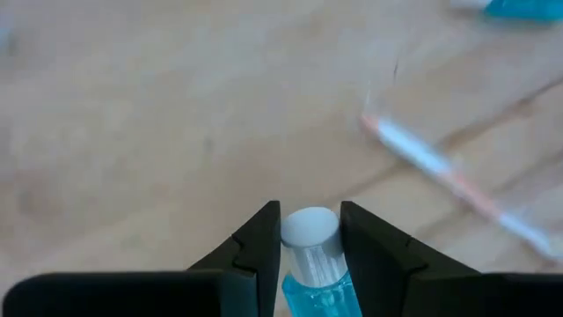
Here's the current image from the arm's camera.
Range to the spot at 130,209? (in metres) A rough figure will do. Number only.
0.17
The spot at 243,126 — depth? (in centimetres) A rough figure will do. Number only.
18
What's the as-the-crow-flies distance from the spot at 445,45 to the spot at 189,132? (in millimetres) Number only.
182
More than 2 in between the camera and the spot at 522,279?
No
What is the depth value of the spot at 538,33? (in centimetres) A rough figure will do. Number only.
20
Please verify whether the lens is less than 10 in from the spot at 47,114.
Yes
